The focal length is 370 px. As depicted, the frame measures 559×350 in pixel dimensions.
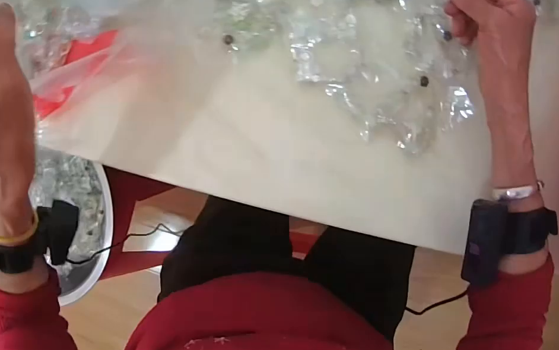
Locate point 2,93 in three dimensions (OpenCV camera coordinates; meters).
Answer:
(-0.160, -0.047, 0.164)

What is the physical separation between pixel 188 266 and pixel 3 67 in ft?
1.384

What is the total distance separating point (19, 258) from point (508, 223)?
40.5 centimetres

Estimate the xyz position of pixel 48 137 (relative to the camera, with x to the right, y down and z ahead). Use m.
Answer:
(-0.239, -0.037, 0.325)

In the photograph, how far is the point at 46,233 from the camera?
0.266 meters

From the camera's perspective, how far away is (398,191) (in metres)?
0.318

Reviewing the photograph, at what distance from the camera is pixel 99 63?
266 mm

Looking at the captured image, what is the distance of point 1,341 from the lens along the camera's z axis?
0.768 ft

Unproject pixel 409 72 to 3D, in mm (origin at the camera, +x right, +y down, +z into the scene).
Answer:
(120, -88, 303)

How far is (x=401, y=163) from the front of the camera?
31.5cm

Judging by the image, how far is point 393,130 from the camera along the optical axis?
313 millimetres

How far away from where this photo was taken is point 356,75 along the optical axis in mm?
304

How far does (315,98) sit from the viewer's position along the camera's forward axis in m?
0.317

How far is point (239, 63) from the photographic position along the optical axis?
1.053 ft
